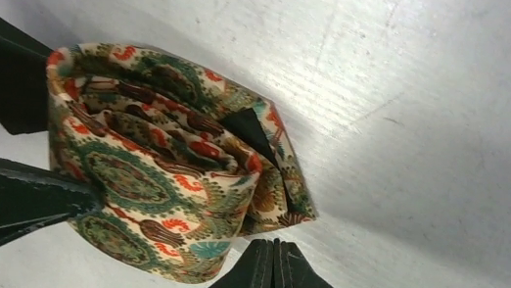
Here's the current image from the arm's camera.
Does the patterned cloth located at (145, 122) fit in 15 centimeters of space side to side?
yes
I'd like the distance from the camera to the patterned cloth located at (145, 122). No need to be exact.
about 6 inches
